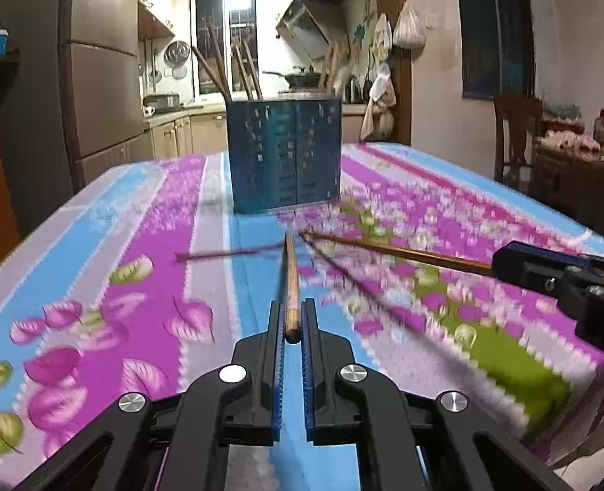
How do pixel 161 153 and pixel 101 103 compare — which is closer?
pixel 101 103

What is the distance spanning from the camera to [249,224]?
37.9 centimetres

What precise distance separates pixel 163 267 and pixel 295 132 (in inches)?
8.49

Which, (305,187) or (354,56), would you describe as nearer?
(305,187)

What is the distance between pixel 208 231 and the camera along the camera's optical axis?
14.34 inches

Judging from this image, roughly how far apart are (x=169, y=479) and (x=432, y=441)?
0.060 metres

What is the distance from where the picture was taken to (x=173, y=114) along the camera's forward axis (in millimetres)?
2428

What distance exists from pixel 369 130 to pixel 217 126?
1889 mm

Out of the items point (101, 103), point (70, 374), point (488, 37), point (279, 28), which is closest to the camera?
point (70, 374)

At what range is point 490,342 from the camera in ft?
0.632

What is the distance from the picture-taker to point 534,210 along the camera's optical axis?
0.410 metres

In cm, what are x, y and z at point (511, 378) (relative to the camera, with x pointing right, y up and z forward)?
(13.0, -8.4, 16.2)

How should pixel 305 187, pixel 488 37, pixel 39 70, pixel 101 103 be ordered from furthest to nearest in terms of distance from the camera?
pixel 488 37 → pixel 101 103 → pixel 39 70 → pixel 305 187

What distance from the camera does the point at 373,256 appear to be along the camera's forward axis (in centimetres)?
30.5

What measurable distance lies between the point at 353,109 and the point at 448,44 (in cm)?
69.9

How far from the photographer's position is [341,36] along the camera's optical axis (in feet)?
6.996

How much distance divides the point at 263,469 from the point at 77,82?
101.6 cm

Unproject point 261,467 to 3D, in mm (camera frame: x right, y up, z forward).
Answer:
(-18, -104, 127)

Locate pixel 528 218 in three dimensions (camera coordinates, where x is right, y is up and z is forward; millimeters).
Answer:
(318, 32, 380)

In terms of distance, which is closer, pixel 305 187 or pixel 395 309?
pixel 395 309

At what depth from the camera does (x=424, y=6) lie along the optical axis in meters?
1.322

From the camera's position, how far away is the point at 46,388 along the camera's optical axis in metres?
0.150

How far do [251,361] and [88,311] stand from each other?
209mm
